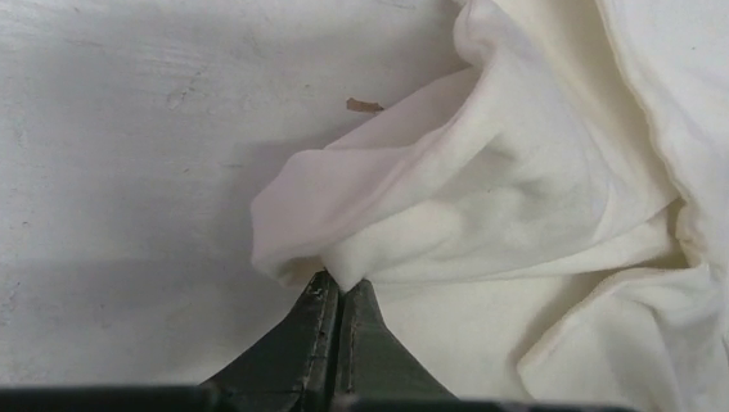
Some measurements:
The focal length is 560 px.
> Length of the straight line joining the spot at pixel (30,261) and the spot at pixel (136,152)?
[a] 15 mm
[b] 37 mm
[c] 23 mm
b
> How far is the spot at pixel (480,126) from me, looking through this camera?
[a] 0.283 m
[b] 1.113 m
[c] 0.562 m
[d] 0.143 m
d
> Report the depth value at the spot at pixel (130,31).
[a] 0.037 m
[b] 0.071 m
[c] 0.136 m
c
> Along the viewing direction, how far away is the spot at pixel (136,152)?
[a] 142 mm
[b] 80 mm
a
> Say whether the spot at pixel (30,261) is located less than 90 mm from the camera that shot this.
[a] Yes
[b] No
b
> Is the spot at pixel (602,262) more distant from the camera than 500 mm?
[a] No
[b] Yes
a
